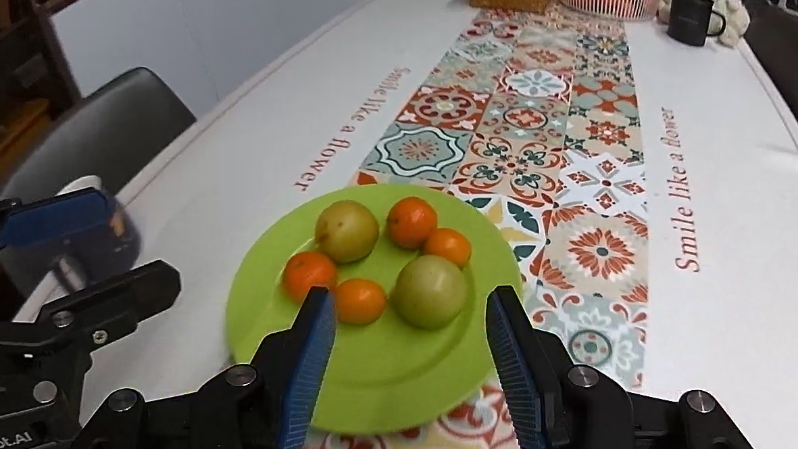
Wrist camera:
For a two-finger grasp, how wide is the green apple at (429, 294)?
[A] 34.0 centimeters [B] 9.1 centimeters [C] 17.6 centimeters [D] 4.7 centimeters
=> [D]
How far do you reckon the green plate at (391, 374) is from the green apple at (429, 294)?
[A] 25.3 centimeters [B] 12.4 centimeters [C] 6.1 centimeters
=> [C]
From this vantage point, how far off is the green plate?
[A] 46.5 centimeters [B] 25.7 centimeters
=> [B]
